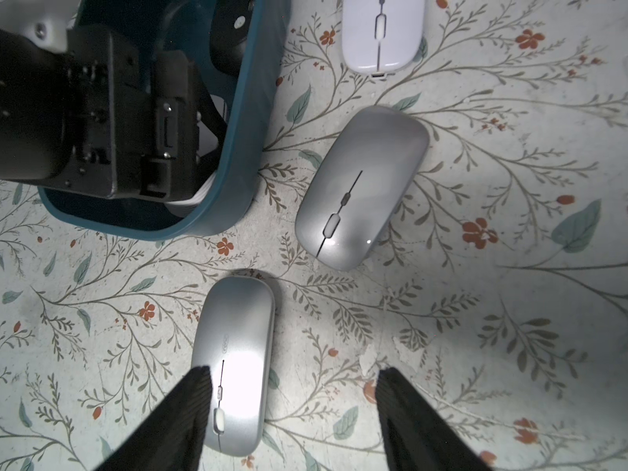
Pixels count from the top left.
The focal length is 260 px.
Input: Along the viewing direction, how far away is the spot at pixel (331,200)?
Output: 0.174 m
Input: From where the camera stands, is the spot at pixel (126,272) or the silver mouse near (232,362) closer?
Output: The silver mouse near (232,362)
Input: Find the distance between the spot at pixel (69,251) and the camera.
Output: 0.249 m
